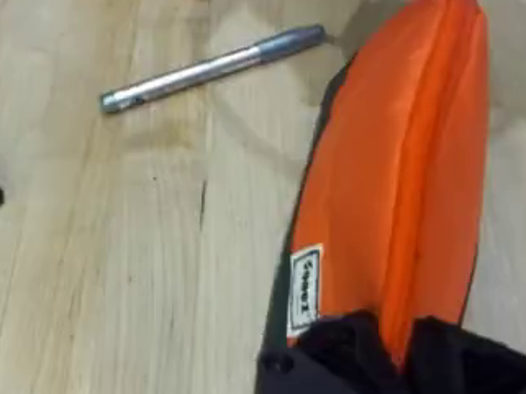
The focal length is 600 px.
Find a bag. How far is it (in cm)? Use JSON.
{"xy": [403, 196], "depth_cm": 21.7}
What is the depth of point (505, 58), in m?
0.371
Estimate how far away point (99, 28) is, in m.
0.369
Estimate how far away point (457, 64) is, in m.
0.244
